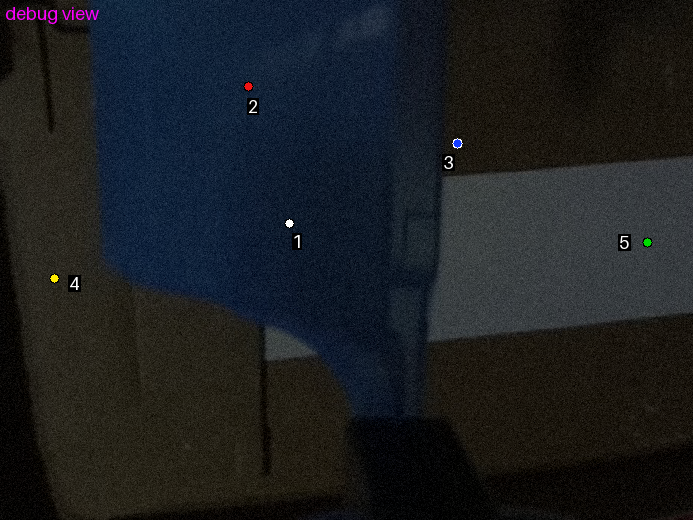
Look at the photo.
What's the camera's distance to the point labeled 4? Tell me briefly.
Approximately 0.300 meters.

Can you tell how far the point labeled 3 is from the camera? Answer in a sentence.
I'd estimate 0.324 meters.

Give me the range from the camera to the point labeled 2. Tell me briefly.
About 0.164 meters.

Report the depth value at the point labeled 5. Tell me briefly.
Around 0.355 meters.

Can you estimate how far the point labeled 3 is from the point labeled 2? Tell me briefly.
About 0.166 meters.

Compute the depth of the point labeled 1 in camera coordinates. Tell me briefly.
Maybe 0.164 meters.

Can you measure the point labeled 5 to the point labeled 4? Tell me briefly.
0.181 meters or so.

